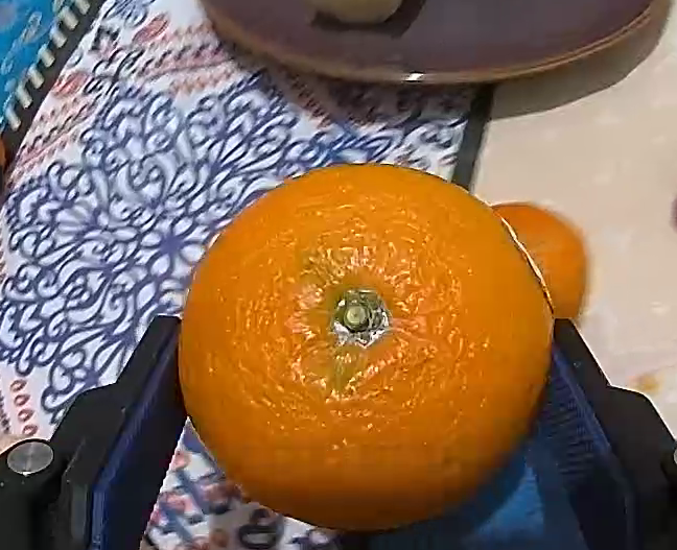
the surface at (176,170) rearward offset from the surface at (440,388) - 11.5 centimetres.
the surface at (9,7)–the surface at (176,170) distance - 15.3 centimetres.
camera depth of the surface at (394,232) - 9.6 centimetres.
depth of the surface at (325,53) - 19.4 centimetres.
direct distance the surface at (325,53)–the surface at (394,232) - 11.7 centimetres.
